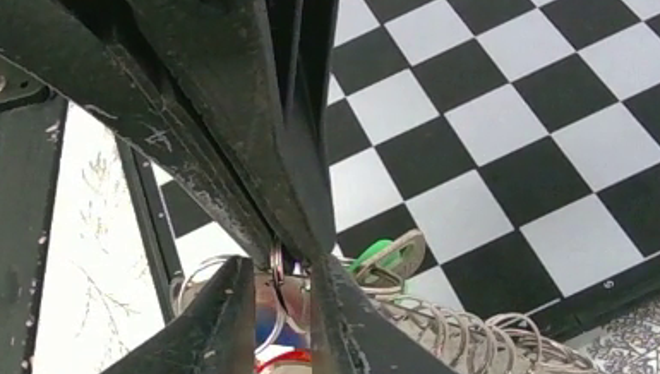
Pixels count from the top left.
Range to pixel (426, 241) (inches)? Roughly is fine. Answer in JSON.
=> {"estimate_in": 13}
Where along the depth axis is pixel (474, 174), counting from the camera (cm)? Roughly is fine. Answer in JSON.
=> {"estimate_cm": 34}
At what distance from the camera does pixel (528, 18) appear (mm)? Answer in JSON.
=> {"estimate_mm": 382}
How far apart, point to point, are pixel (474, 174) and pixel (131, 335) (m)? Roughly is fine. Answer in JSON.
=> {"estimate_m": 0.18}
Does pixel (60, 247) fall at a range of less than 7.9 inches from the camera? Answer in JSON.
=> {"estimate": false}
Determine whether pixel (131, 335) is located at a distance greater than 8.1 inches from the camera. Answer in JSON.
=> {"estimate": true}
